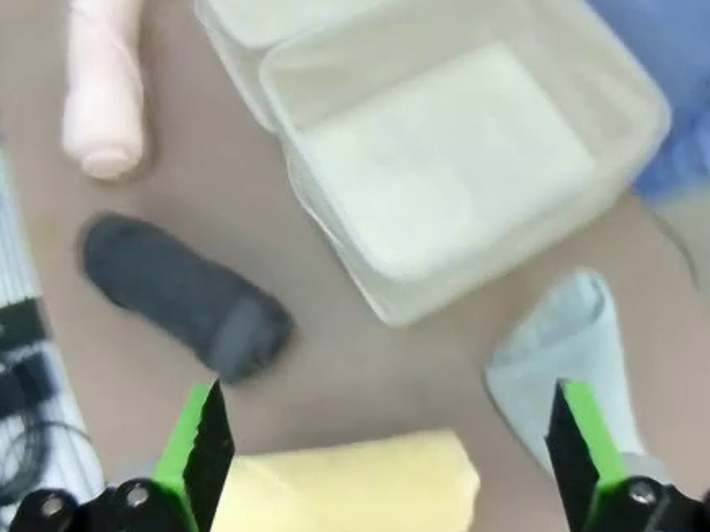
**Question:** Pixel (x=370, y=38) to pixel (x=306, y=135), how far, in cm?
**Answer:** 12.5 centimetres

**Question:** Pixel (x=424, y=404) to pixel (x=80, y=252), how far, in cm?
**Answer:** 33.8 centimetres

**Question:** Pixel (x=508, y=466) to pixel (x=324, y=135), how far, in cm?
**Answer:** 36.1 centimetres

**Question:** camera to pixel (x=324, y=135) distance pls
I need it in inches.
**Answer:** 22.8 inches

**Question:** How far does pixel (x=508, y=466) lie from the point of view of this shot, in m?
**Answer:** 0.497 metres

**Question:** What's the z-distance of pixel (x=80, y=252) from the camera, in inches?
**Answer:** 19.7 inches

